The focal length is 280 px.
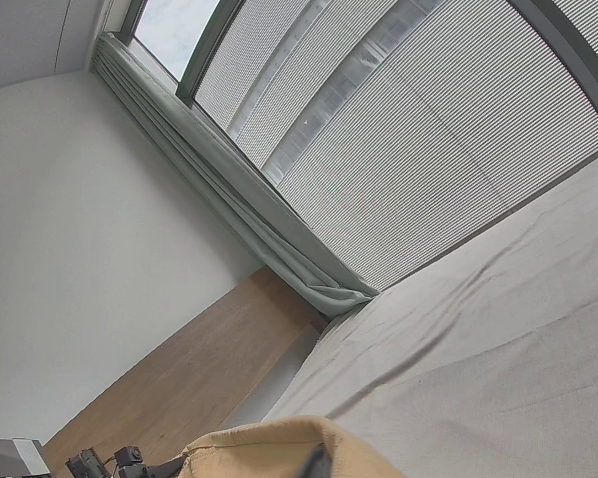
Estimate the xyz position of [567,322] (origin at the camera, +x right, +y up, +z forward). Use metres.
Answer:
(0.403, -0.110, 0.302)

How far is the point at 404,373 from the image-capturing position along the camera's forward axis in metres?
0.551

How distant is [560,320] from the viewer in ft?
1.038

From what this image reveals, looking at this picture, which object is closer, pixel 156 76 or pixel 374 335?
pixel 374 335

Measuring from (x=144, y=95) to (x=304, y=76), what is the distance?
997mm

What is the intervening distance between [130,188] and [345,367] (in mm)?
1403

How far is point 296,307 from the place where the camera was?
1476 millimetres

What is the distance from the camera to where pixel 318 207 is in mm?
1401

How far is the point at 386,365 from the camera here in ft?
2.106

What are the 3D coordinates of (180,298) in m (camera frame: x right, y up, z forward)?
(-0.541, -0.253, 1.241)

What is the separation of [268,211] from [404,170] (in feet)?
2.150

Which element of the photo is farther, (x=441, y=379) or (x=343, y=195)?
(x=343, y=195)

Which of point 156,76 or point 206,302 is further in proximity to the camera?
point 156,76

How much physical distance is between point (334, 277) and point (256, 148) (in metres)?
0.776

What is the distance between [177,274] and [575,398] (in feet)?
4.689

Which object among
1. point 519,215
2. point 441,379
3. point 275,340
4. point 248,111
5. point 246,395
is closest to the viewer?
point 441,379

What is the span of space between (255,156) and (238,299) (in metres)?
0.738

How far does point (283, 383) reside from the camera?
125.7 cm

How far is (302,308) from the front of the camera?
149.1cm

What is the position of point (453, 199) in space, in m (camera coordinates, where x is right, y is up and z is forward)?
(0.619, 0.178, 1.064)

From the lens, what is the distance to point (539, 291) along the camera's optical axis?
16.36 inches

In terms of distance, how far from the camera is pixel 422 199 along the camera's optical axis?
113.2 centimetres

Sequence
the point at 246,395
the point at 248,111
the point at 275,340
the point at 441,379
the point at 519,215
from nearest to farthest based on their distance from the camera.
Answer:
the point at 441,379 < the point at 519,215 < the point at 246,395 < the point at 275,340 < the point at 248,111
